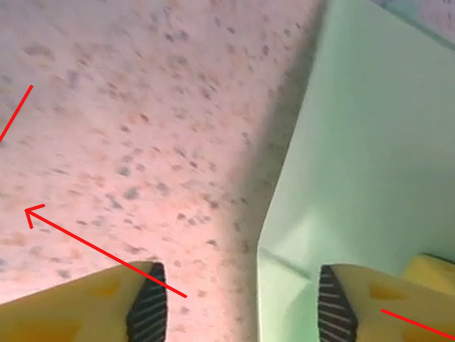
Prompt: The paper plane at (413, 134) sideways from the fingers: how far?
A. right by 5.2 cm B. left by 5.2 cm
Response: A.

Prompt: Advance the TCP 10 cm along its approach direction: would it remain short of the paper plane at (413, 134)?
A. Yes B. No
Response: B.

